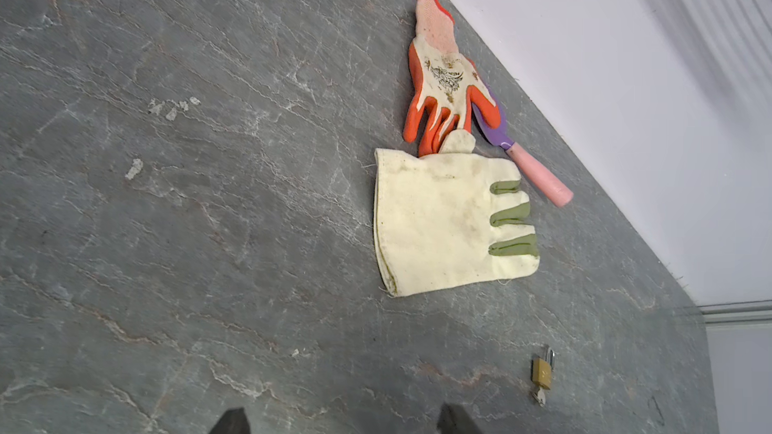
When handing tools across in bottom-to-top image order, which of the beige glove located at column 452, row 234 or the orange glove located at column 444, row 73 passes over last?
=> the orange glove
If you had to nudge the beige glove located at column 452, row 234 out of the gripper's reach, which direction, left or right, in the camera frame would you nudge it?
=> right
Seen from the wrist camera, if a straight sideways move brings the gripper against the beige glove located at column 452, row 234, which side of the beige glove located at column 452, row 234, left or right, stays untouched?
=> right
